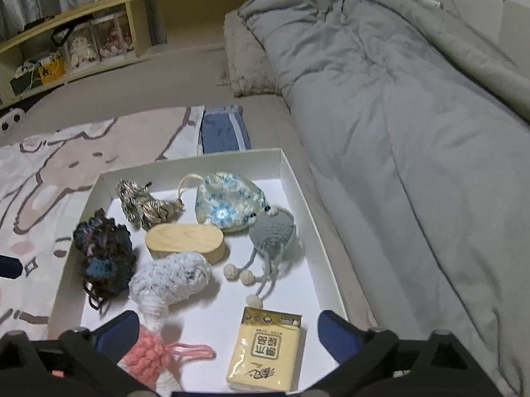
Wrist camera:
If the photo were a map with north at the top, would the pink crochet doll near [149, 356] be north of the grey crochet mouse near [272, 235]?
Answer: No.
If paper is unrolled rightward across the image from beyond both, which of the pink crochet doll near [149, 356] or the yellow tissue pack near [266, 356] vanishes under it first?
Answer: The pink crochet doll.
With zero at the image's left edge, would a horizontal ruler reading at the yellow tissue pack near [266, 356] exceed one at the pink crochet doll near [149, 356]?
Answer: Yes.
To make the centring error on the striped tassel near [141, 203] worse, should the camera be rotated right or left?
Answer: Right.
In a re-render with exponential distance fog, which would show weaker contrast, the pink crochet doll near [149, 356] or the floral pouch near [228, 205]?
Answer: The floral pouch.
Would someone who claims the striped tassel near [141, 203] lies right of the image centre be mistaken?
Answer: Yes.
